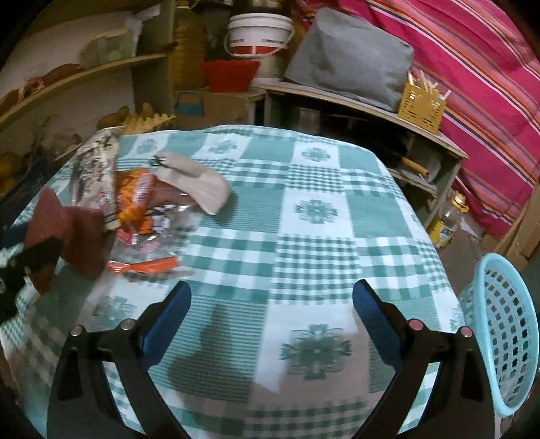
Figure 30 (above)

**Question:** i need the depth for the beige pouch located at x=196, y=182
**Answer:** About 0.197 m from the camera.

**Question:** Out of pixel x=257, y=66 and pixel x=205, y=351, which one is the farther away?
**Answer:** I'd go with pixel x=257, y=66.

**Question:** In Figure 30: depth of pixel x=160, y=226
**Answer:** 0.165 m from the camera.

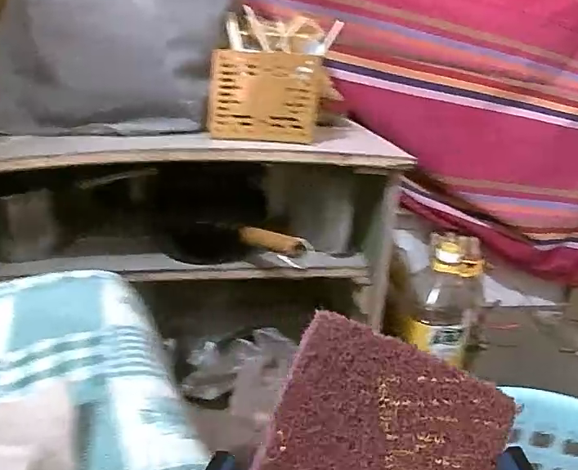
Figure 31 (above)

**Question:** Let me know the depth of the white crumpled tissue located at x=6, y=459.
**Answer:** I'd say 0.201 m.

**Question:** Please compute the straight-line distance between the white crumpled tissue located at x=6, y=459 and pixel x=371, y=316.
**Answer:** It comes to 0.679 m.

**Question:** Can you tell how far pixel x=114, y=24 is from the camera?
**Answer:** Roughly 0.697 m from the viewpoint.

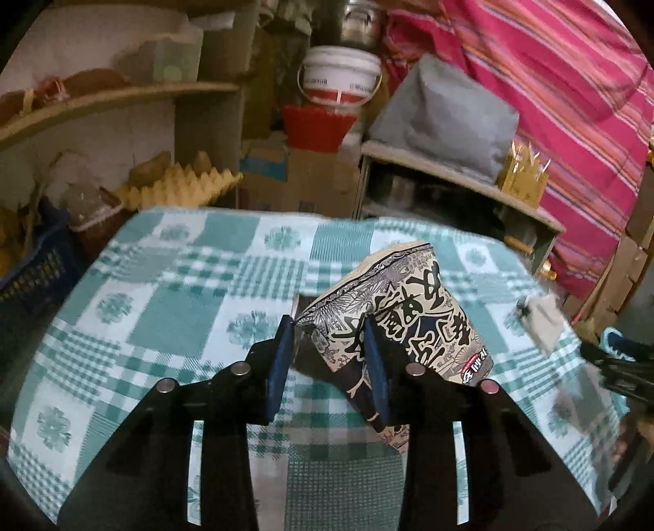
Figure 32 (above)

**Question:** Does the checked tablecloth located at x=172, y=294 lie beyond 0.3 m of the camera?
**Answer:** No.

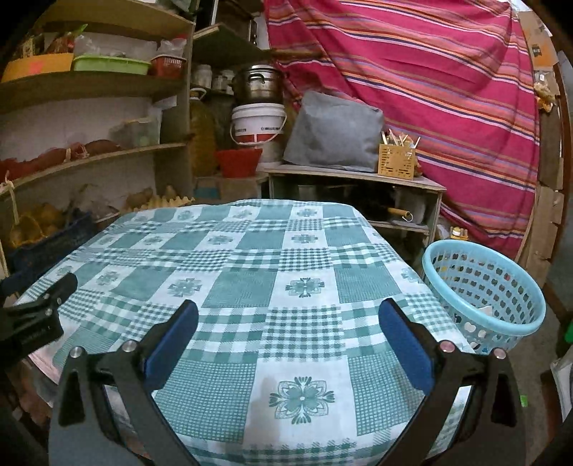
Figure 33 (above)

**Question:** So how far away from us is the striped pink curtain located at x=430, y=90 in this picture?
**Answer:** Approximately 0.834 m.

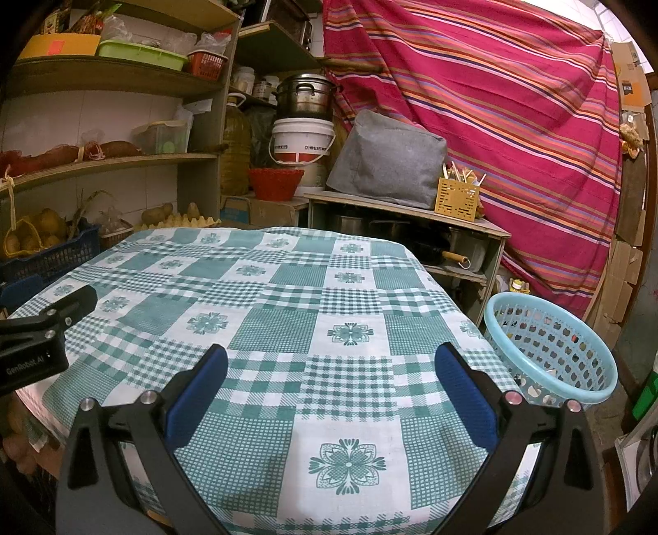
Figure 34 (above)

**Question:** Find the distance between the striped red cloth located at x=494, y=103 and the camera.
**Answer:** The camera is 0.852 m from the striped red cloth located at x=494, y=103.

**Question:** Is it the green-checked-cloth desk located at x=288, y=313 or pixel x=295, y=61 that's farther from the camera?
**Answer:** It's pixel x=295, y=61.

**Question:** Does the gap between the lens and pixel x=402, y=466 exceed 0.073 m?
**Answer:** Yes.

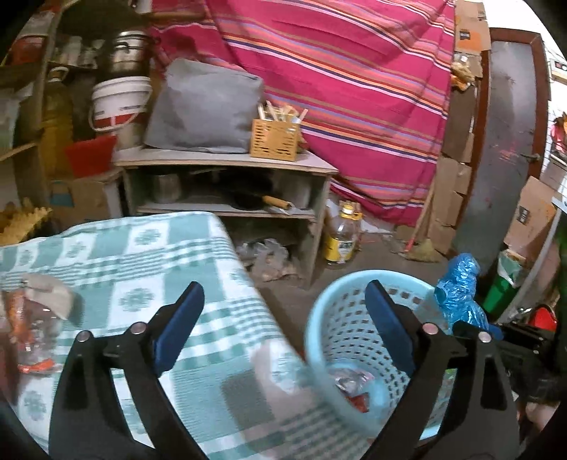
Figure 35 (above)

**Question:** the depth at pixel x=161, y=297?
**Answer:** Pixel x=161, y=297 sits about 0.237 m away.

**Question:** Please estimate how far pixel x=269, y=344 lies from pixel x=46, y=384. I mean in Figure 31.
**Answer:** It's about 0.634 m.

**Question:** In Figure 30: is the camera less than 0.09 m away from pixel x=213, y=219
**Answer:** No.

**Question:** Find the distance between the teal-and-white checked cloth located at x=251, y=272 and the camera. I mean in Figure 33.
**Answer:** Somewhere near 0.308 m.

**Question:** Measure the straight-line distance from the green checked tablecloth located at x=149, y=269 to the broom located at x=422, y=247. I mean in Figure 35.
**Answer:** The distance is about 1.559 m.

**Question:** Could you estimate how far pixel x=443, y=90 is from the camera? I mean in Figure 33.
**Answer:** Looks like 0.804 m.

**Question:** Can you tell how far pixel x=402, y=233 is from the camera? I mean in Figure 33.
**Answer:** It's 1.094 m away.

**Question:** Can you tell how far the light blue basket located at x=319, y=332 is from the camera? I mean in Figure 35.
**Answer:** The camera is 0.199 m from the light blue basket located at x=319, y=332.

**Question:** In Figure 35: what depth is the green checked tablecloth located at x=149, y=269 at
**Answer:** Around 0.278 m.

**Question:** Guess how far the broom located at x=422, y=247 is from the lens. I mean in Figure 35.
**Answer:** Maybe 1.301 m.

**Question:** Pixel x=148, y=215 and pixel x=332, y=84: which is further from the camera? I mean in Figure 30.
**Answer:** That's pixel x=332, y=84.

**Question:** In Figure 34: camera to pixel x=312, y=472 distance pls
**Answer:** I'd say 0.120 m.

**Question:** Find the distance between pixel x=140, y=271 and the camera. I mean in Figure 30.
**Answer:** 0.140 m, roughly.

